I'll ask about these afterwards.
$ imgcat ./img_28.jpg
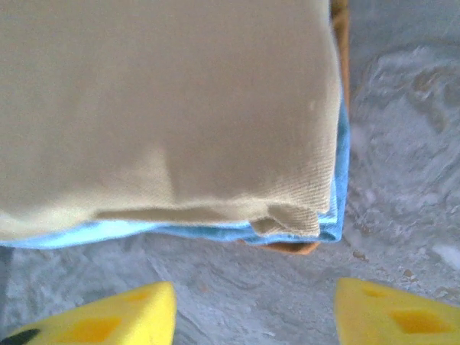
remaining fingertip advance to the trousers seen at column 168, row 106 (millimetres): 85
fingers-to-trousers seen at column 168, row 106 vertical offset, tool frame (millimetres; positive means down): -42
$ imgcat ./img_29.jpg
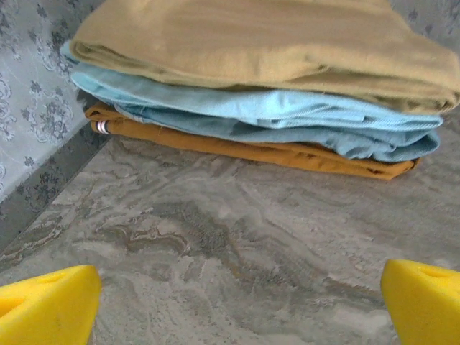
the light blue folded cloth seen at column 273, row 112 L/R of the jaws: right
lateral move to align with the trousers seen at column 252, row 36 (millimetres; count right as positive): 13
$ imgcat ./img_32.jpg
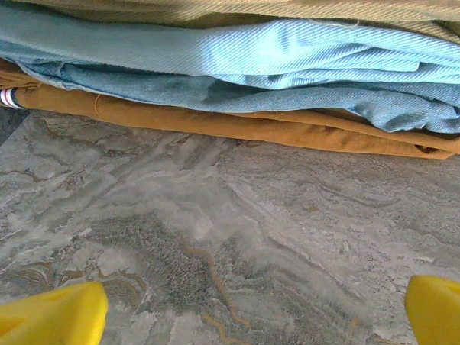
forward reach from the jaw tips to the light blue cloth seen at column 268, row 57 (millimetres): 100
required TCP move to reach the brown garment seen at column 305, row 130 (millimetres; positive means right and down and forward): (36, -17, 130)
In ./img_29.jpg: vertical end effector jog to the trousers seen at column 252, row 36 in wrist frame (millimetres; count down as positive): -74
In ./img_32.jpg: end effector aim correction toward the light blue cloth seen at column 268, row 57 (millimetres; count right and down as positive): (8, -64)
